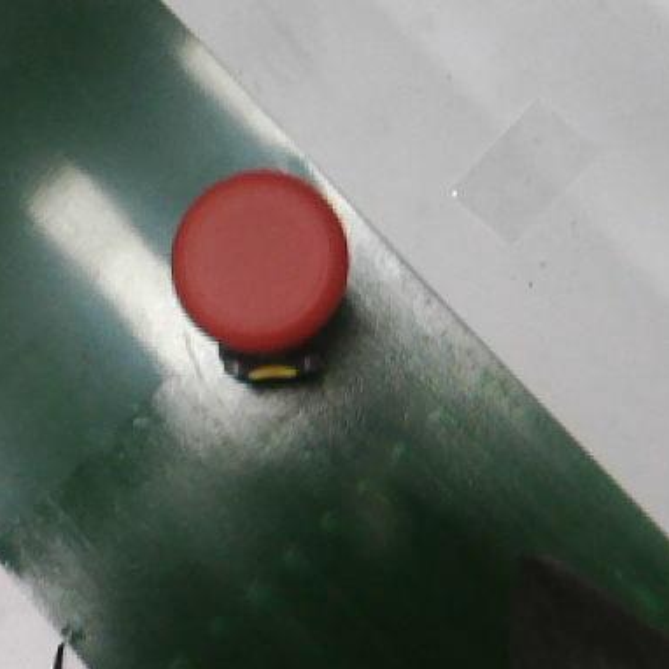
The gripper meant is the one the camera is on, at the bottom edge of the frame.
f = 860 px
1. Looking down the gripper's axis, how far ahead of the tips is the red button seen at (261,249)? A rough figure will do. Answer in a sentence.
To be level with the red button seen at (261,249), the gripper must still advance 10 cm.
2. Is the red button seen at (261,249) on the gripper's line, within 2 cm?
Nope
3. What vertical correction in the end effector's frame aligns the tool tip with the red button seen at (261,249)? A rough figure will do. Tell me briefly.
You'd move 3 cm up.
